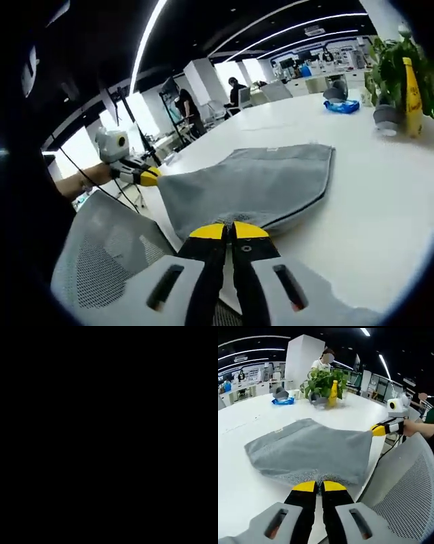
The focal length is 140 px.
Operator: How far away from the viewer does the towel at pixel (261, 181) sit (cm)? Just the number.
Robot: 28.6
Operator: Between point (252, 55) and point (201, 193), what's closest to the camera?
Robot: point (201, 193)
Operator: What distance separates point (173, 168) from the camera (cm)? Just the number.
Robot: 71.1
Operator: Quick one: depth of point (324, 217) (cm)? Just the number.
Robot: 16.6
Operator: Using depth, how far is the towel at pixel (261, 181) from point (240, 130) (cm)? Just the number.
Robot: 51.4
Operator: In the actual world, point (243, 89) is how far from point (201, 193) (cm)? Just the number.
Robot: 274.9
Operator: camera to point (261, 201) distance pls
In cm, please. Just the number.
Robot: 24.4
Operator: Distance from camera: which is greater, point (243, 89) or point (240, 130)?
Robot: point (243, 89)
